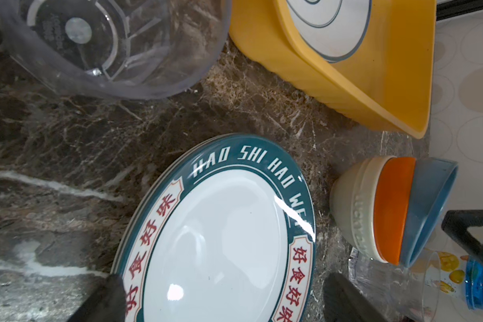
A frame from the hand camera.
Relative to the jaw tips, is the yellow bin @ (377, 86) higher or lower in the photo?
higher
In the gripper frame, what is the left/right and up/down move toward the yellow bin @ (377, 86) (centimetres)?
right: 24.5cm; down: 3.3cm
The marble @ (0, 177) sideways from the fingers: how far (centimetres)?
left: 11.1cm
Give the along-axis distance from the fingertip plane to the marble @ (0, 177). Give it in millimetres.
52mm
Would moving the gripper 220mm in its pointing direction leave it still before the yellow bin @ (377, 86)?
yep
